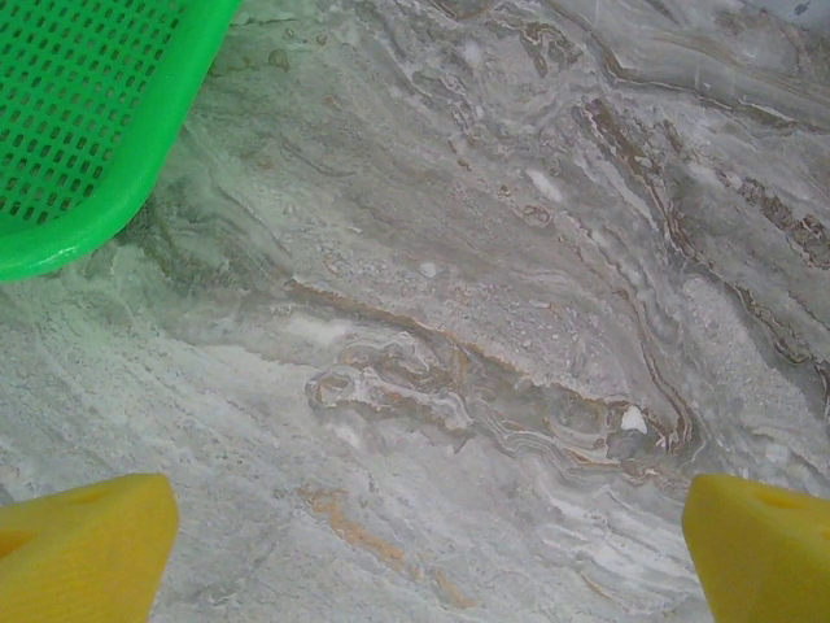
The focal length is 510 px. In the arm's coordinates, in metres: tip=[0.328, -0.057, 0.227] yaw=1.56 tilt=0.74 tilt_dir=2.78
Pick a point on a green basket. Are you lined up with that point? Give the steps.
Green basket: pixel (78, 117)
Where the gripper would land, going straight down: (316, 459)
Offset right in the picture ≈ -0.143 m
Offset up in the picture ≈ 0.185 m
Picture right, in the arm's axes = (cos(yaw), sin(yaw)) = (cos(1.56), sin(1.56)) = (0.011, 1.000)
Picture up, in the arm's axes = (-sin(yaw), cos(yaw)) = (-1.000, 0.011)
Move = offset right × picture right + offset up × picture up = -0.143 × (0.011, 1.000) + 0.185 × (-1.000, 0.011) = (-0.187, -0.141) m
Goal = tip + move = (0.328, -0.057) + (-0.187, -0.141) = (0.141, -0.198) m
Distance to move = √((-0.187)² + (-0.141)²) = 0.234 m
Lined up (within 0.02 m)? 0.234 ≥ 0.02, so no
